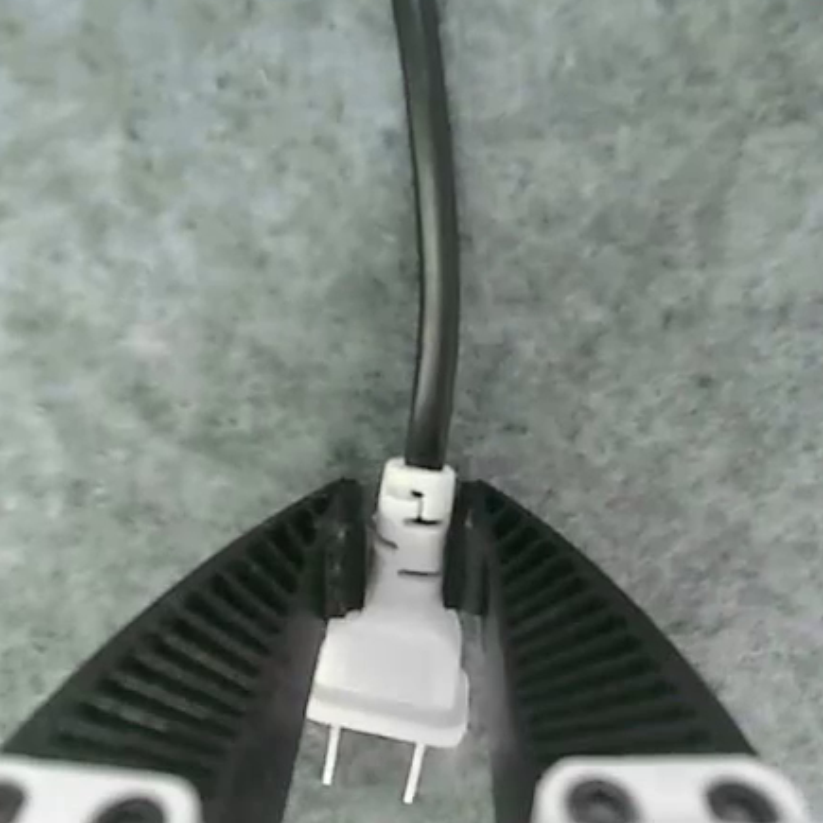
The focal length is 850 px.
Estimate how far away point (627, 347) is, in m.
0.121
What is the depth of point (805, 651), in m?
0.138
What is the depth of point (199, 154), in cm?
11.0
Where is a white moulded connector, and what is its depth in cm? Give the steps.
Pixel: (388, 670)
Opposite edges: (382, 737), (444, 468)
Apparent size = √((444 - 382)² + (737 - 468)²) = 276 px
Physical size ≈ 4.1 cm
Distance from the camera = focal length × physical size / apparent size = 850 × 4.1 / 276 = 12.6 cm
